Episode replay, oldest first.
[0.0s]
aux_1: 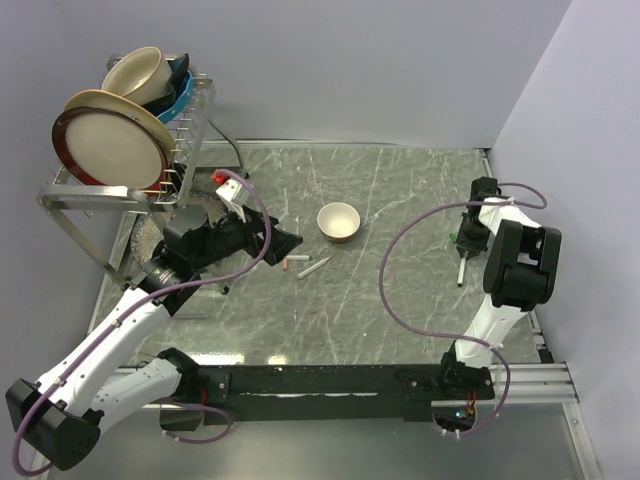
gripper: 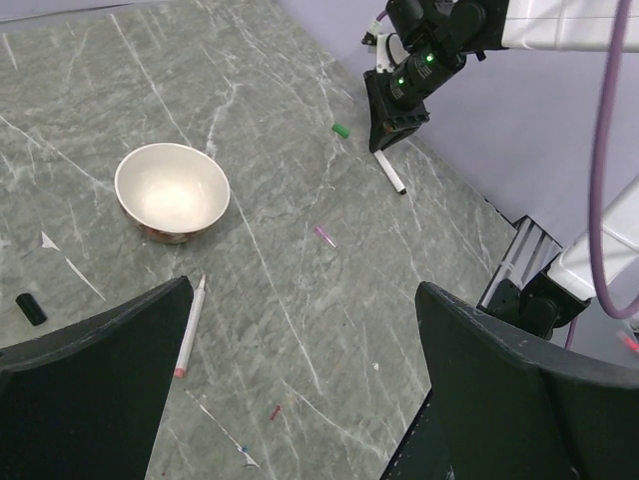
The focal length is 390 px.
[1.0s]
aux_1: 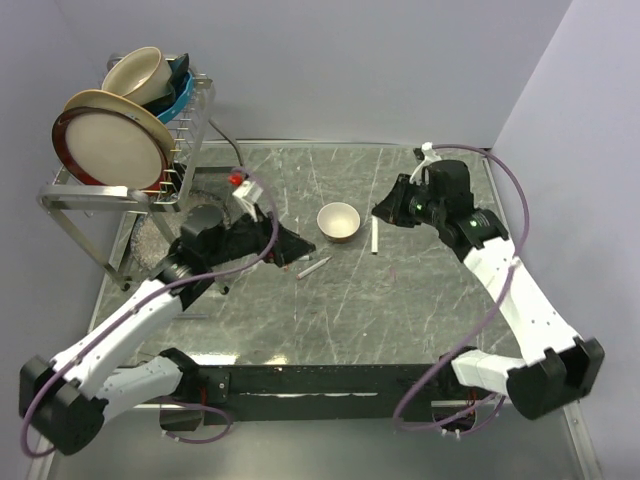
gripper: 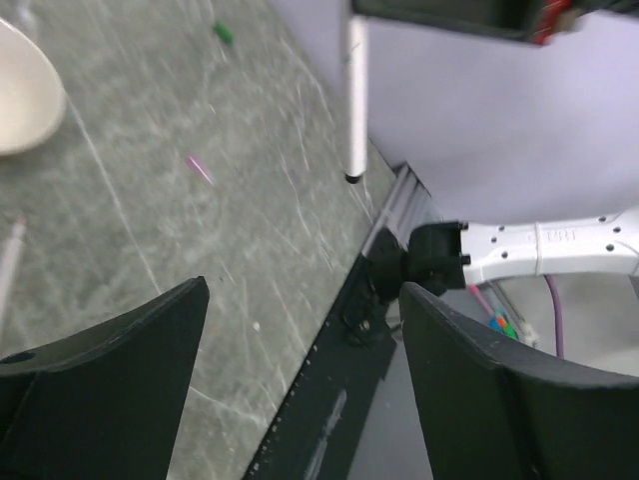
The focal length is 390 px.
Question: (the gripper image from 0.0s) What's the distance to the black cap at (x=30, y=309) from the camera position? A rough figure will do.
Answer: Around 36 centimetres.

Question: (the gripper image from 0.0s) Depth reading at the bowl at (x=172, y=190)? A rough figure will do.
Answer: I'd say 46 centimetres.

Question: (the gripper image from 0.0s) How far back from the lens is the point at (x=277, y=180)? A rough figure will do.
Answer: Its depth is about 56 centimetres.

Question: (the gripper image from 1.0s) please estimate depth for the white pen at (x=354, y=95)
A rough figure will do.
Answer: It's about 19 centimetres away.

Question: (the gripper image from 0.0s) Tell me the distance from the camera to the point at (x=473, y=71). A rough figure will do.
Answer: It's 68 centimetres away.

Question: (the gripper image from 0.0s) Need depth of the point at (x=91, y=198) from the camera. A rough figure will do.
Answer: 44 centimetres, roughly.

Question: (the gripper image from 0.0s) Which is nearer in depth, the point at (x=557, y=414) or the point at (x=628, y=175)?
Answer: Closer: the point at (x=557, y=414)

